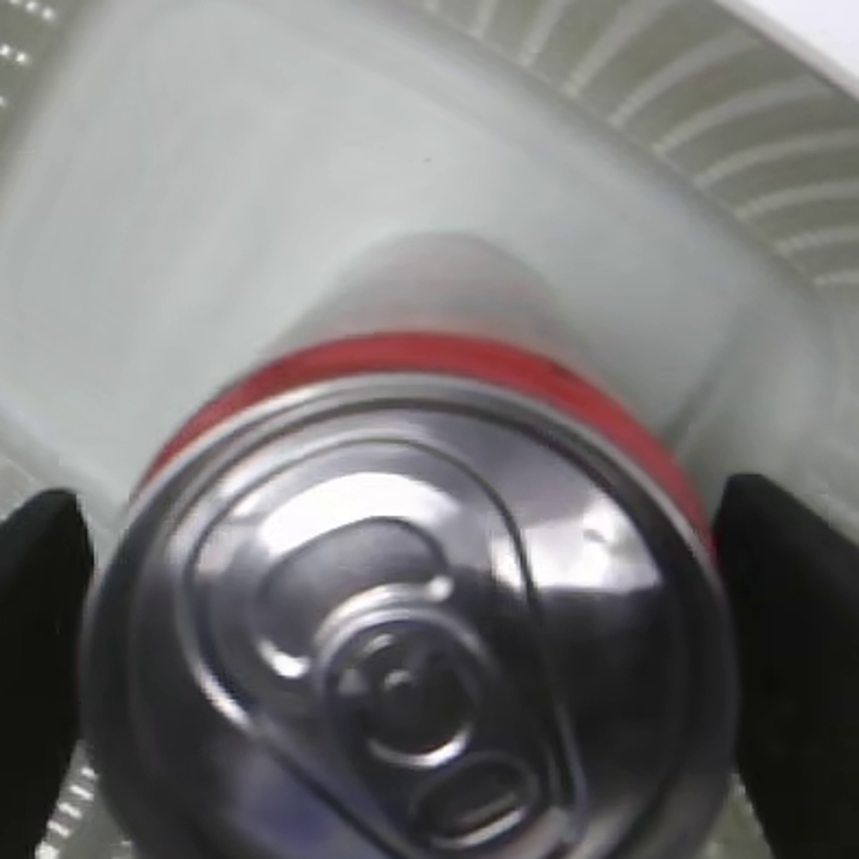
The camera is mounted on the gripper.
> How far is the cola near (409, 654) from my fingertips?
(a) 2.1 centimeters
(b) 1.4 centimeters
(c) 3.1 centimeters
(c)
